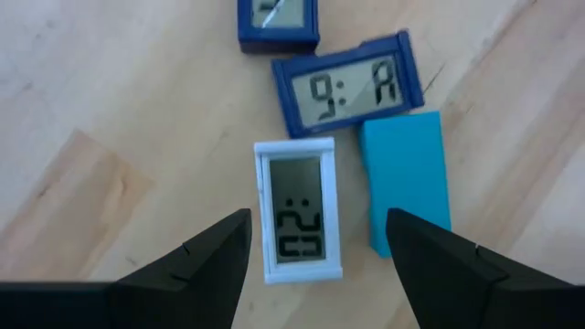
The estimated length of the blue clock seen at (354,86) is 0.061 metres.
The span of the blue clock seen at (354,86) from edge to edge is 0.031 metres.
